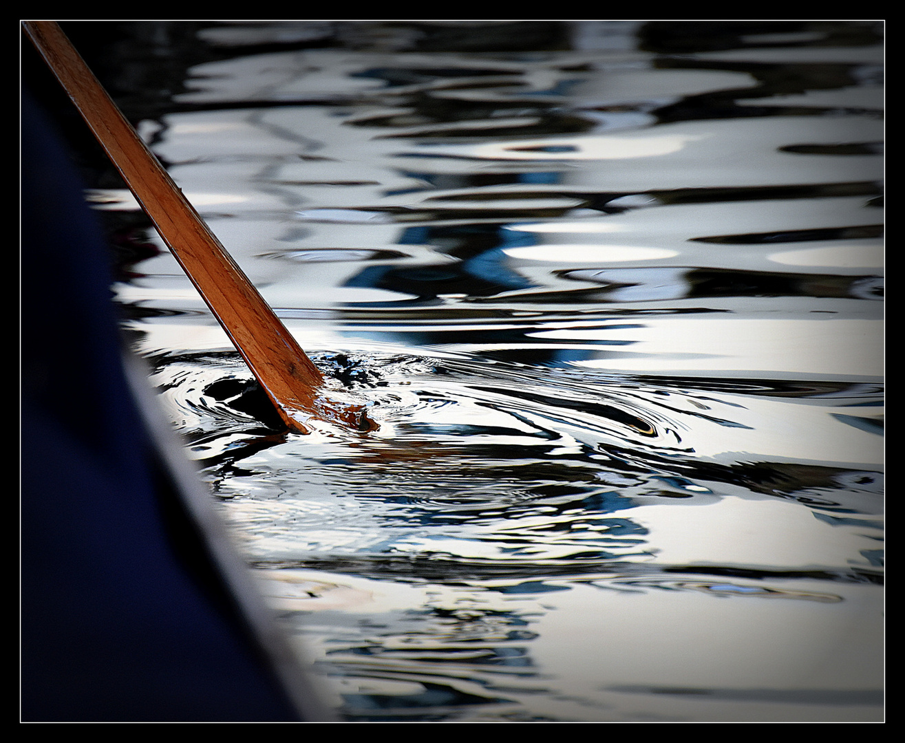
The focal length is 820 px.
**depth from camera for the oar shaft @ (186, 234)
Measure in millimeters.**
1473

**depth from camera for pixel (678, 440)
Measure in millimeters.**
1289

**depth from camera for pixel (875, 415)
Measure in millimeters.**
1279

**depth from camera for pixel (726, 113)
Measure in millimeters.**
1545

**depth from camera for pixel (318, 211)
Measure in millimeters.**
1550

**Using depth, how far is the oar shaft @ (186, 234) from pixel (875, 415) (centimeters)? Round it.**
119

